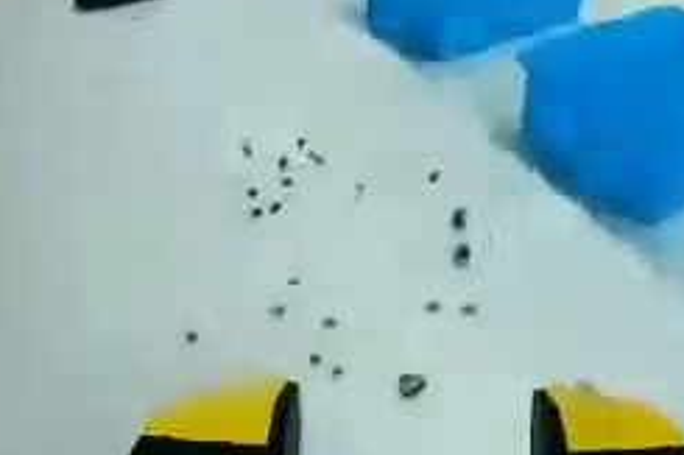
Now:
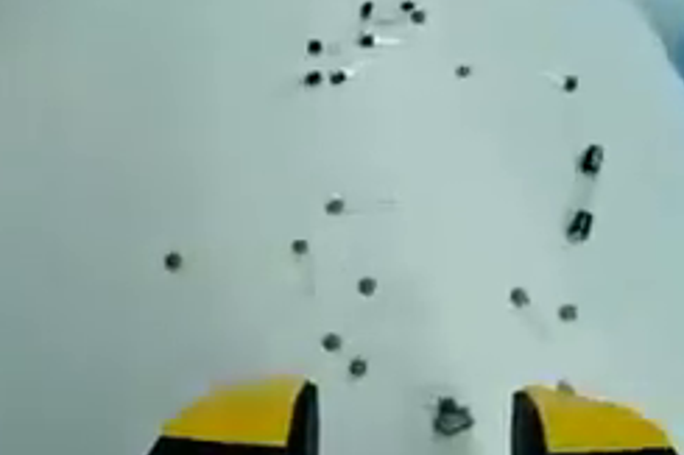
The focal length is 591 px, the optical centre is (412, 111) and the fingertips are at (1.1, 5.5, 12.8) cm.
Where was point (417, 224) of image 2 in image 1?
[351, 281]
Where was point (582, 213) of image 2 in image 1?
[462, 249]
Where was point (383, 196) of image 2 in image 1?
[324, 270]
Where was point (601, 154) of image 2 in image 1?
[466, 212]
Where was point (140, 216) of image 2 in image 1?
[153, 317]
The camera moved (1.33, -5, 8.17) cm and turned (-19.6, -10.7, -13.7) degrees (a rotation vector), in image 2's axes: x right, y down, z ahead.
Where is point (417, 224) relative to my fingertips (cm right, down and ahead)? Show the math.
Same point in image 1: (351, 281)
Lens distortion: small
With the camera's turn undone = (351, 281) rotated by (19.6, 10.7, 13.7) degrees = (449, 70)
Disparity in y = 70 - 224 = -154 px
Pixels from centre = 70 - 111 = -41 px
Depth = (focal length * move down - pixels from centre * move ahead) / disparity = (591 * (-5) - (-41) * 8.17) / (-154) = (-2955 - (-334.97)) / (-154) = -2620.03 / (-154) = 17.0 cm
Right of the camera = (x - centre x) * depth / focal length = (417 - 412) * 17.0 / 591 = 0.1 cm
Down from the camera = (y - centre y) * depth / focal length = (224 - 111) * 17.0 / 591 = 3.3 cm
From the fingertips = (right, down, depth) - fingertips = (0.1, 3.3, 17.0) - (1.1, 5.5, 12.8) = (-1.0, -2.2, 4.2) cm
Between the fingers? no
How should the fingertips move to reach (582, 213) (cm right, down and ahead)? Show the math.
Same point in image 1: (462, 249)
Lens distortion: small
With the camera's turn undone = (462, 249) rotated by (19.6, 10.7, 13.7) degrees = (563, 68)
Disparity in y = 68 - 213 = -145 px
Pixels from centre = 68 - 111 = -43 px
Depth = (focal length * move down - pixels from centre * move ahead) / disparity = (591 * (-5) - (-43) * 8.17) / (-145) = (-2955 - (-351.31)) / (-145) = -2603.69 / (-145) = 18.0 cm
Right of the camera ~ 5.4 cm
Down from the camera ~ 3.2 cm
From the fingertips = (right, down, depth) - fingertips = (5.4, 3.2, 18.0) - (1.1, 5.5, 12.8) = (4.3, -2.3, 5.2) cm
Between the fingers? no
